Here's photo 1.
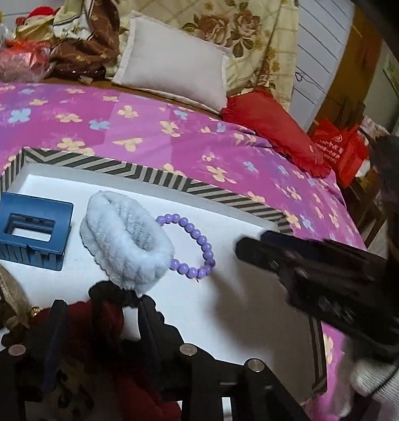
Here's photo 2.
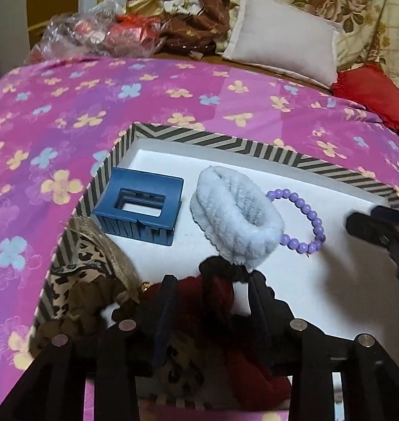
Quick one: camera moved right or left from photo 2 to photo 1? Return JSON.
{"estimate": "right"}
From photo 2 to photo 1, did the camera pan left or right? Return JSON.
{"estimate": "right"}
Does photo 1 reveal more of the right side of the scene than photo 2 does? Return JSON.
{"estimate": "yes"}
